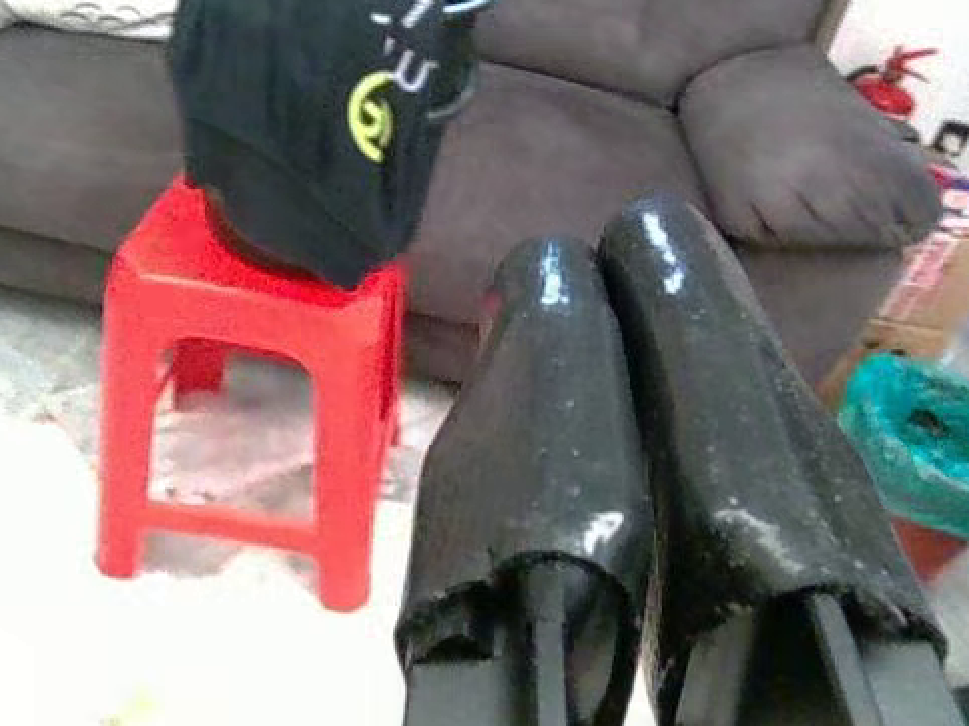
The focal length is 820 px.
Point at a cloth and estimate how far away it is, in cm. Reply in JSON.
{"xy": [303, 65], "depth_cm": 61.7}
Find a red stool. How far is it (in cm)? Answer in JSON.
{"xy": [187, 297], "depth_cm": 78.3}
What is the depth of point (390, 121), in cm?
63.2
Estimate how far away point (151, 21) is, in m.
1.145
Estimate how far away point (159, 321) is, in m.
0.795
